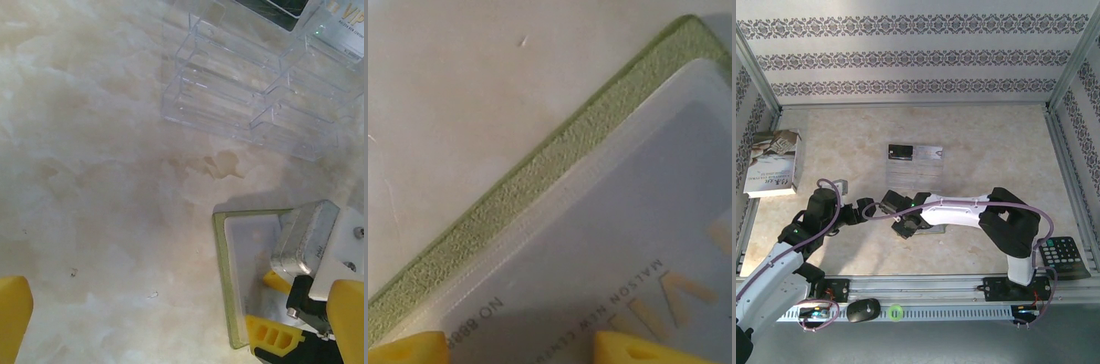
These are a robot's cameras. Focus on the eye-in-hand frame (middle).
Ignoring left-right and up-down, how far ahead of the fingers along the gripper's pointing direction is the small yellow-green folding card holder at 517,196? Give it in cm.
1.3cm

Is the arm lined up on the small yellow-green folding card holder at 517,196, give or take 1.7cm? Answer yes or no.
No

